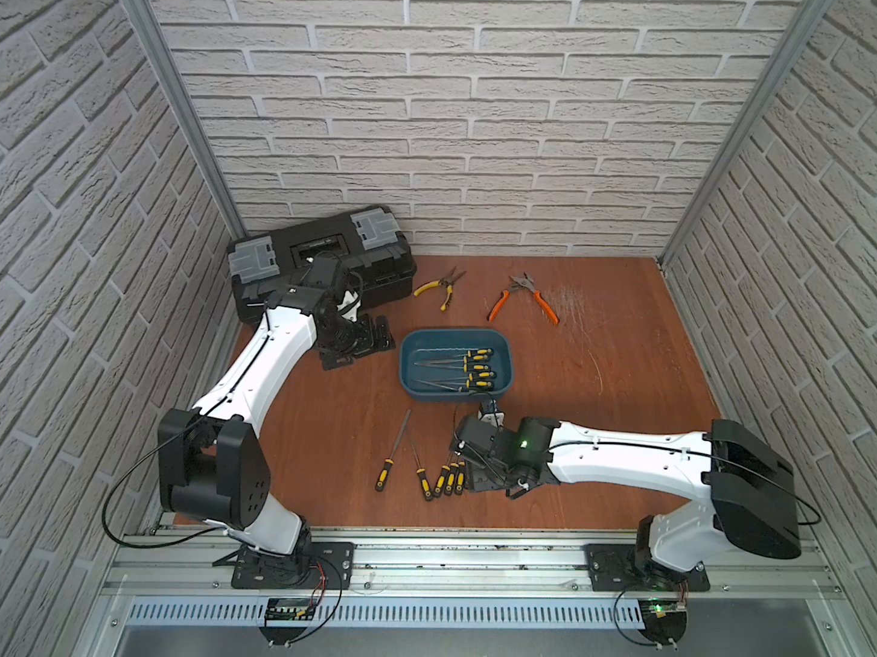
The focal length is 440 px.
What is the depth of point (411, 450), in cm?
88.2
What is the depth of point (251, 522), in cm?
47.0
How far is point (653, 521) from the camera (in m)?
0.664
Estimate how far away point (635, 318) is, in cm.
110.5
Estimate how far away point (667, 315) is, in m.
1.115
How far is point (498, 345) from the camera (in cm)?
96.7
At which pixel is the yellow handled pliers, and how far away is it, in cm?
(449, 279), 117.3 cm
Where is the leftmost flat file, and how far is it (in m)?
(382, 479), 0.840 m
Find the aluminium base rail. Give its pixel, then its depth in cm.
(424, 581), 74.6 cm
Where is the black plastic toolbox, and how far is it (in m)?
(264, 266), 0.961 m
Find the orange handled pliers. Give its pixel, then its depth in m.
(517, 284), 1.163 m
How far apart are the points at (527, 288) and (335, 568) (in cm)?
75.9
